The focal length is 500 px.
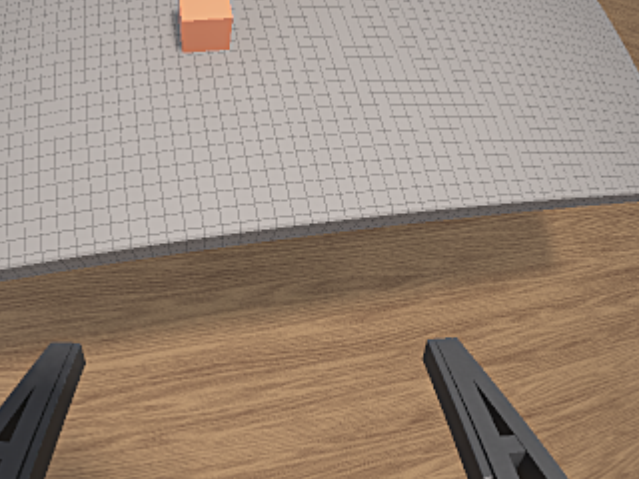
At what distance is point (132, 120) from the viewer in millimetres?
340

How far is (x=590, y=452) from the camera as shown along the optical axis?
3.442 ft

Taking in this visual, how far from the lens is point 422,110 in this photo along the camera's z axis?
40.0 centimetres

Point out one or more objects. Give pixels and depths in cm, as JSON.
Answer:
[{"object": "cube", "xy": [204, 18], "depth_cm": 33.9}]

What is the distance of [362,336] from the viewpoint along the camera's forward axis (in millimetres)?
1009

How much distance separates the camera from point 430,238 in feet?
3.681

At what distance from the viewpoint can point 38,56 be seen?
1.122 feet

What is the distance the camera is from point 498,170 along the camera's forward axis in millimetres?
398
